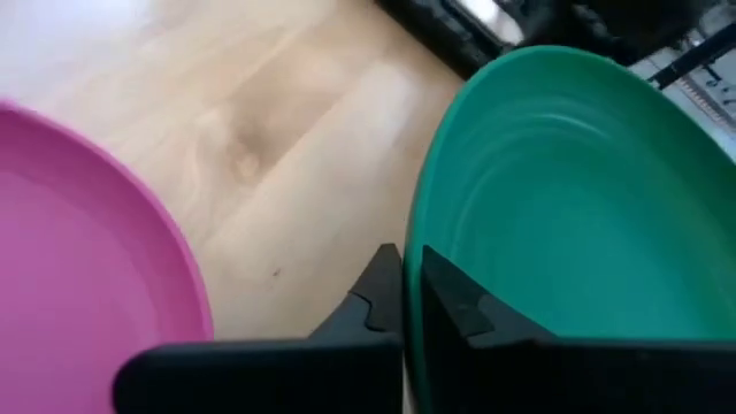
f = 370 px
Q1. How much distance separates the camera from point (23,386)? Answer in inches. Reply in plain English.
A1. Point (23,386) appears at a camera distance of 4.3 inches.

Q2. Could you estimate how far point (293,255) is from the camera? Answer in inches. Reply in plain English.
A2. Point (293,255) lies at roughly 6.7 inches from the camera.

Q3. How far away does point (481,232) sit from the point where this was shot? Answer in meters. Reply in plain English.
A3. The distance between the lens and point (481,232) is 0.149 meters.

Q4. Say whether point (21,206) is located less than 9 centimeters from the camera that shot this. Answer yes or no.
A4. No

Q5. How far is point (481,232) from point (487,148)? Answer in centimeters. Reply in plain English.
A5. The 3D distance between point (481,232) and point (487,148) comes to 3.6 centimeters.

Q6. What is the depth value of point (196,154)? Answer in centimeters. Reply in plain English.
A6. From the viewpoint of this photo, point (196,154) is 16.9 centimeters away.

